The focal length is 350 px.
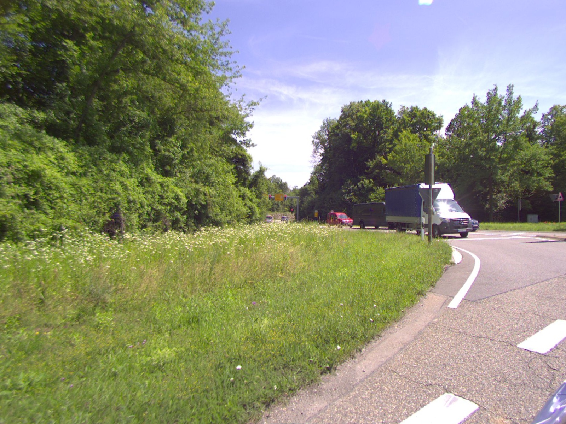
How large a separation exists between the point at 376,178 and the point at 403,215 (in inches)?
1563

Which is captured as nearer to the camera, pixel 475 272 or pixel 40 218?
pixel 475 272

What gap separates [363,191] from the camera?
6250 cm

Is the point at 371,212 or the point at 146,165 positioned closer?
the point at 146,165

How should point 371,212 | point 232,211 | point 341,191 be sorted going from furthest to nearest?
1. point 341,191
2. point 371,212
3. point 232,211

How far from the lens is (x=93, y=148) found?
38.5 feet

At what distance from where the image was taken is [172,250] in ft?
27.4

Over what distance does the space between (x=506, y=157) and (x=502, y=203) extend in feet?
21.4

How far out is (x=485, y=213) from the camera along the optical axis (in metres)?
49.5

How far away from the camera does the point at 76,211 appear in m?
9.23

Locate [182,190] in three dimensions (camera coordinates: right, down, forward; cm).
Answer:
(-436, -89, 1530)

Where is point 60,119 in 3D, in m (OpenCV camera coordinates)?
(-9.39, -3.78, 15.08)

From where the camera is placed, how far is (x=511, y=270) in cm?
825

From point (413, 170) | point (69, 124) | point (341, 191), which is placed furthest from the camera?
point (341, 191)

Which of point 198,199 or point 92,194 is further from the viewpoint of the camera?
point 198,199

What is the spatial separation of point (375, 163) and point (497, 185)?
21.1 m

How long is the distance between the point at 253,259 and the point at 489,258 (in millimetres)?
7318

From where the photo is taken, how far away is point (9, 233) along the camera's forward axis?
7807 mm

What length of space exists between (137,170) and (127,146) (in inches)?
34.9

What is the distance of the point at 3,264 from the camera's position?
18.1 ft

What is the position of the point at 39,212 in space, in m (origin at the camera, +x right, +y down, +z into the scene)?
(-6.01, 0.00, 8.84)

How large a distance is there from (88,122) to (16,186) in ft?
18.5

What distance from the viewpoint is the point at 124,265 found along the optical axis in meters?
6.83
